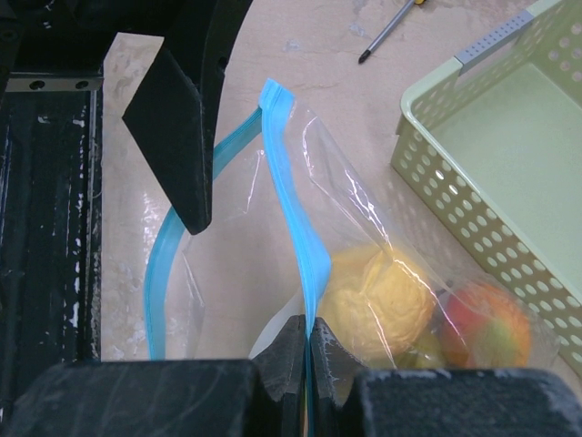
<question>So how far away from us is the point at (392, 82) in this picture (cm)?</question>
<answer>37.6 cm</answer>
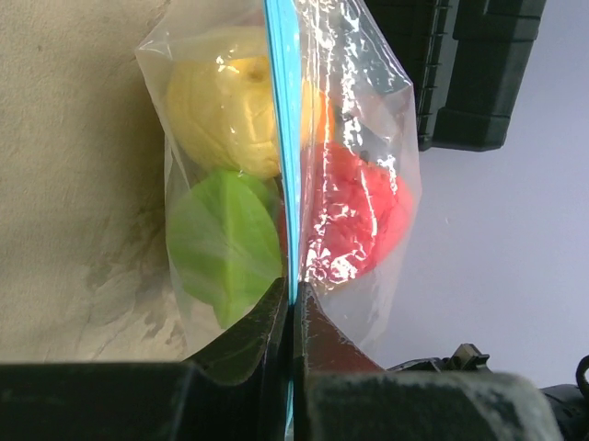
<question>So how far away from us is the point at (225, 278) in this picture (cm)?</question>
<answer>17.2 cm</answer>
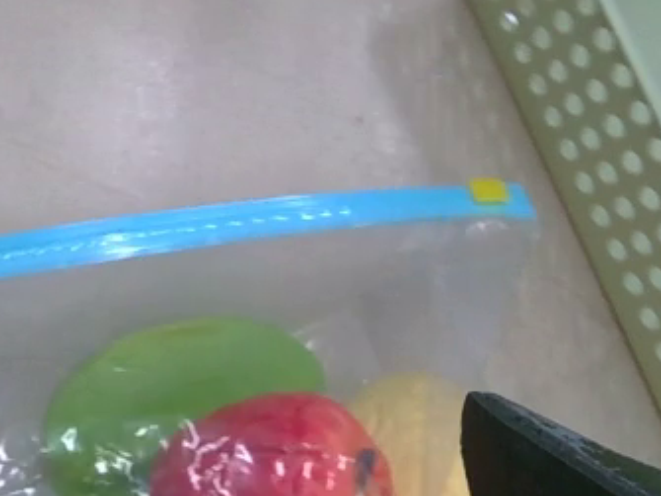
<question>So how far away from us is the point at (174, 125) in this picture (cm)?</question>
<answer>33.4 cm</answer>
